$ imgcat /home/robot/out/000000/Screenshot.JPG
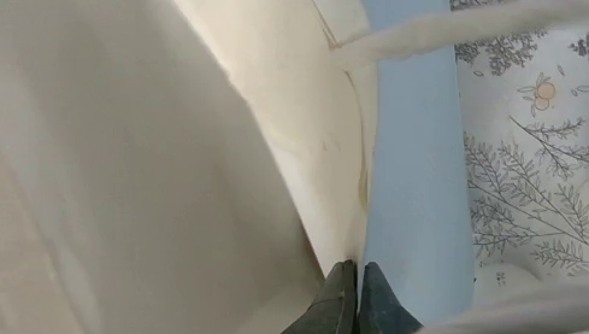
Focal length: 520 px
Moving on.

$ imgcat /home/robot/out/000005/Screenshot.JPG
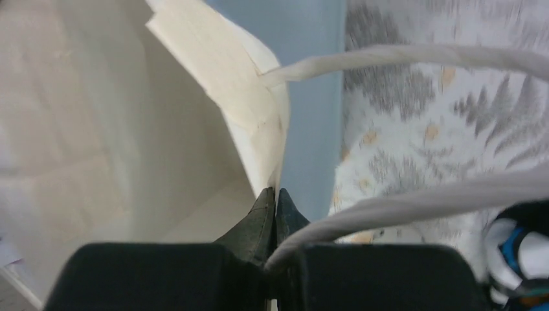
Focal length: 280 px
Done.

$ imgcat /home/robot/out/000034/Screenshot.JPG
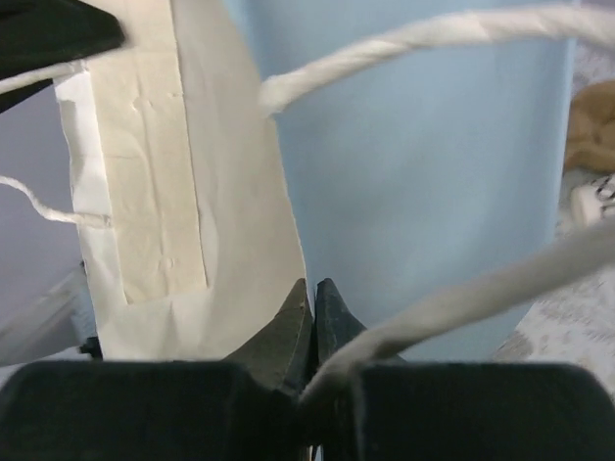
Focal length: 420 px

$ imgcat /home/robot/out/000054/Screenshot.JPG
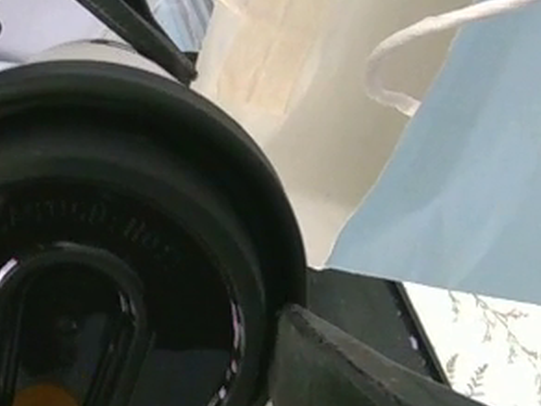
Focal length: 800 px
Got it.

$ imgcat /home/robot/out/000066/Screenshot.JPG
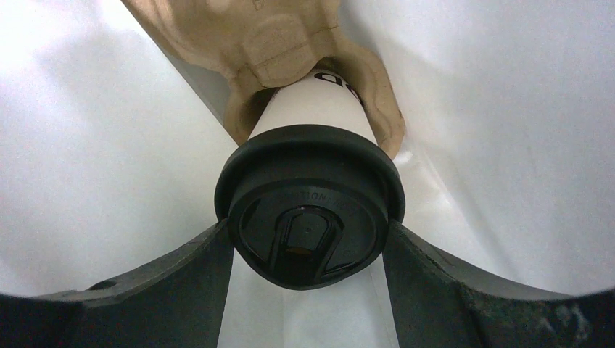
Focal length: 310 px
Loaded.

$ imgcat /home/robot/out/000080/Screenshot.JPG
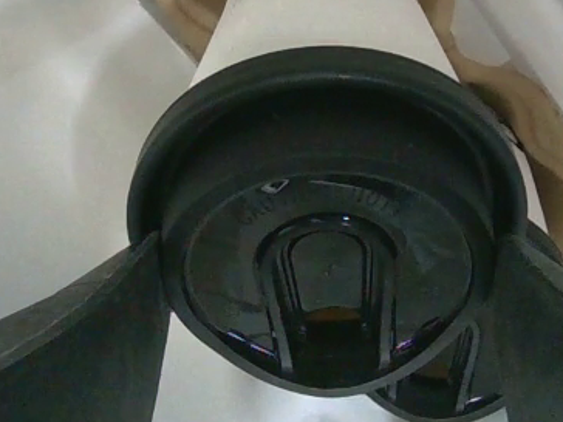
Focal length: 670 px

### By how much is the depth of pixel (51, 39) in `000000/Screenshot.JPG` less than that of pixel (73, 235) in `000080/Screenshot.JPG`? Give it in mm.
92 millimetres

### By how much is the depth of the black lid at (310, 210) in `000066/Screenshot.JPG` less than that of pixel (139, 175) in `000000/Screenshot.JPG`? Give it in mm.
86 millimetres

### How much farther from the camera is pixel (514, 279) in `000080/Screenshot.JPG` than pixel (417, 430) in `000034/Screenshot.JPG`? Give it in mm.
93 millimetres

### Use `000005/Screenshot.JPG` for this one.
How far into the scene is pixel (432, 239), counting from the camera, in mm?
323 millimetres

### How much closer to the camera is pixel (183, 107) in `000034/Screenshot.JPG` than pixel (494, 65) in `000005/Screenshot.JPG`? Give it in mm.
53 millimetres

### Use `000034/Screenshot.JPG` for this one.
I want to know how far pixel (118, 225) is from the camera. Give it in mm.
195 millimetres

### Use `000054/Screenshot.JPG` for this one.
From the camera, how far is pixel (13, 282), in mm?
129 millimetres

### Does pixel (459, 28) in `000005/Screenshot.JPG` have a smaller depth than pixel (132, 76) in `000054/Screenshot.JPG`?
nope

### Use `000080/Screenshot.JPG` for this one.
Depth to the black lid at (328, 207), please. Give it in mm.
131 millimetres

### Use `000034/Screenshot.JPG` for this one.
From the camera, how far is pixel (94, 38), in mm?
189 millimetres

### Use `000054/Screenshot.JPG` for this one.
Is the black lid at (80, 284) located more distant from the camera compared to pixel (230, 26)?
nope

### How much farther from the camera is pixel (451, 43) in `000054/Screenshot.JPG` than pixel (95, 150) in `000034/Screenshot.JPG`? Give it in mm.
108 millimetres

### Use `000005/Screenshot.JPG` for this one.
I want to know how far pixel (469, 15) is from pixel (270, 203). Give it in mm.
273 millimetres

